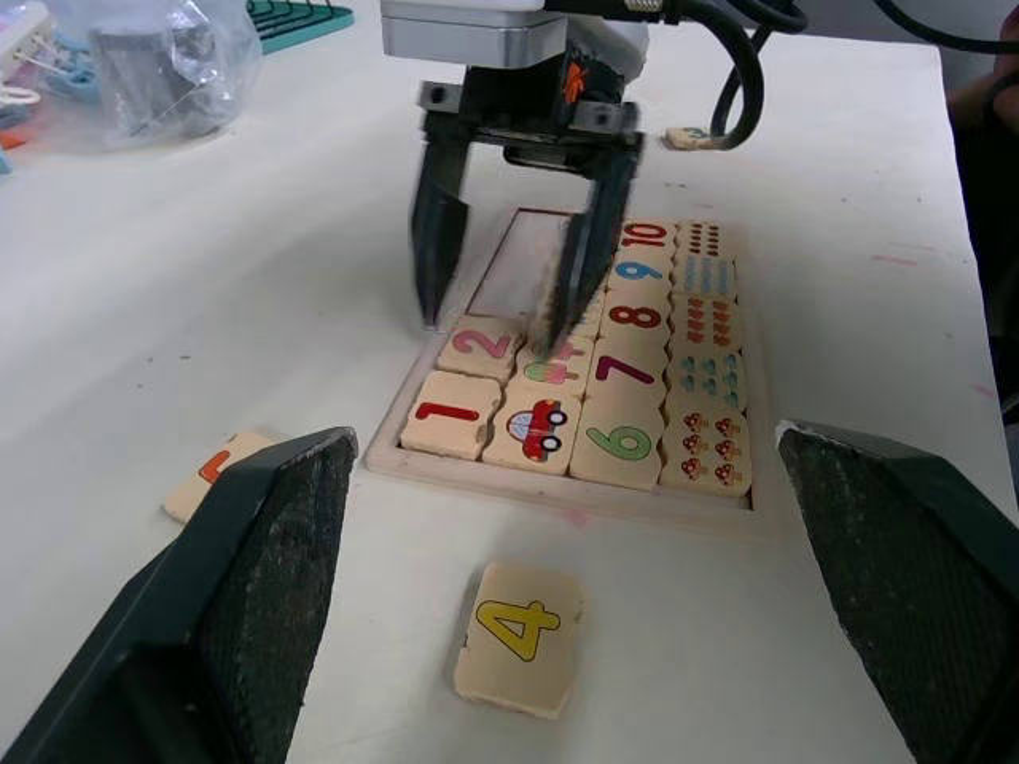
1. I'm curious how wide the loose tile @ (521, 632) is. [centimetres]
2.7 centimetres
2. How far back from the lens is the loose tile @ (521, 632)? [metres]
0.155 metres
